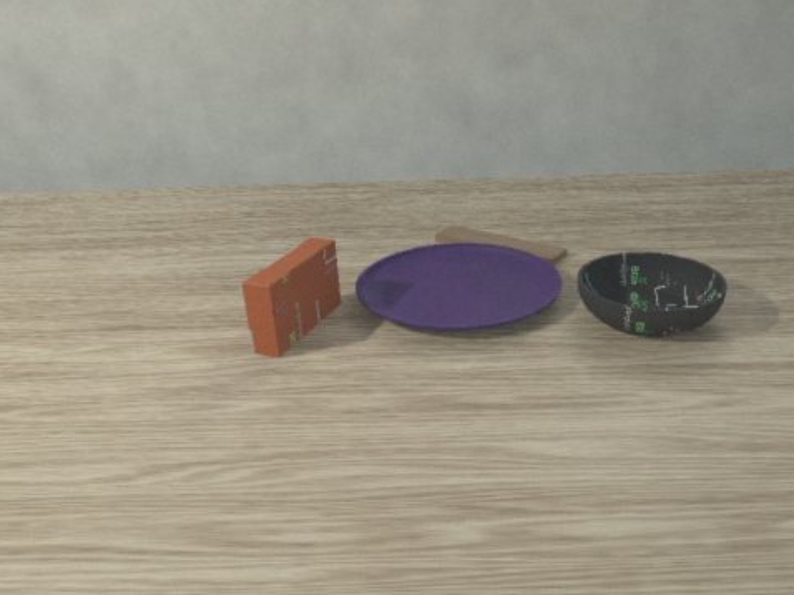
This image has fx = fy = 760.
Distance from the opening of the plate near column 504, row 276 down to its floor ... 0.3 inches
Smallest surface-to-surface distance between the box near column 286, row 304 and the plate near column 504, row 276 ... 0.4 inches
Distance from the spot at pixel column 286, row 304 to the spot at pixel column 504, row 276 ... 6.9 inches
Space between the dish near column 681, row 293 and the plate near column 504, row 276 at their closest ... 0.6 inches
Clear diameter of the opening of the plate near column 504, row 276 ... 5.6 inches
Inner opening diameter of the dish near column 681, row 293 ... 3.6 inches
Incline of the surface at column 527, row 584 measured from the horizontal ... 0 deg
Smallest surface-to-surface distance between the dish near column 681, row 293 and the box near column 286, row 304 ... 6.5 inches
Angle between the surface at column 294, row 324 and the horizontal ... 90 deg
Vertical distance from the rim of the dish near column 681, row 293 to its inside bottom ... 0.9 inches
